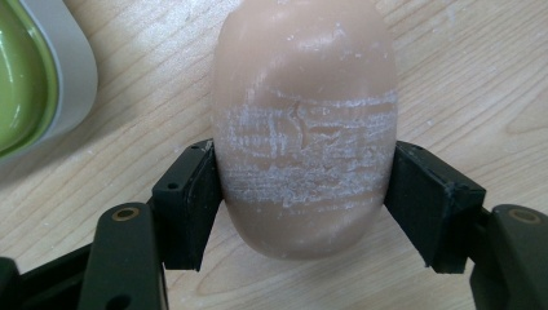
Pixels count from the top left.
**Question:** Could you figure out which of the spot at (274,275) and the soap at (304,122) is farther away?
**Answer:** the spot at (274,275)

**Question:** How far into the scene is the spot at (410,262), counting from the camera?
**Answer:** 13.0 cm

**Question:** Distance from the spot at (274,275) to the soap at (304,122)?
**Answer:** 8.7 cm

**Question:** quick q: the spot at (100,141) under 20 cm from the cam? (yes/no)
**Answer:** yes

